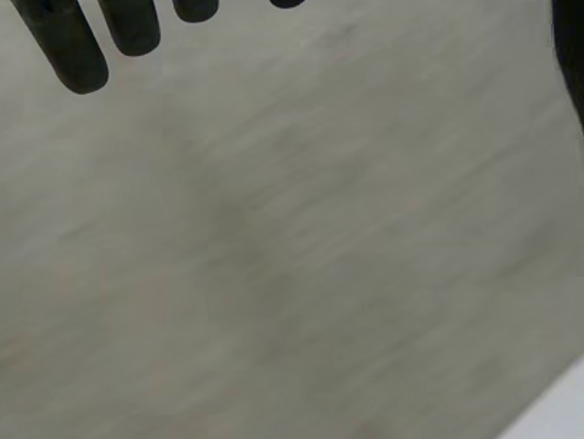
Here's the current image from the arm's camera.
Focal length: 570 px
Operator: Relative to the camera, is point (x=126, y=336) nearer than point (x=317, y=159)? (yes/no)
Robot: Yes
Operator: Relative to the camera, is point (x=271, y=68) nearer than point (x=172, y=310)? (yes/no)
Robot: No
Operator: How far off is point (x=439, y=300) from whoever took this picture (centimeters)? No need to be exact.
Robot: 73 cm, roughly.
